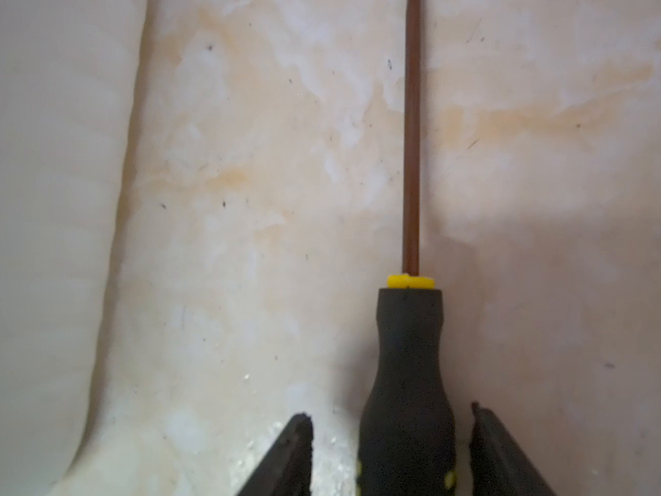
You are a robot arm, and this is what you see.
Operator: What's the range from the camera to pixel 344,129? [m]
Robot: 0.116 m
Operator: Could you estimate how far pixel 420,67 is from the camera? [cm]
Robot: 10.6 cm
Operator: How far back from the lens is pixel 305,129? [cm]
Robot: 12.1 cm
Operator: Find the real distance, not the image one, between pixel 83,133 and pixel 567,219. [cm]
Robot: 15.2 cm
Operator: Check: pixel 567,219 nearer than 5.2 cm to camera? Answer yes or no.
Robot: no
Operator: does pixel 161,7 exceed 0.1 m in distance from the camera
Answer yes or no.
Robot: yes
